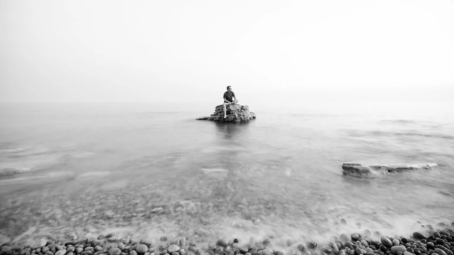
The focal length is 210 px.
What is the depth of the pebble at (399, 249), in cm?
235.7
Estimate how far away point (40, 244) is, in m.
2.494
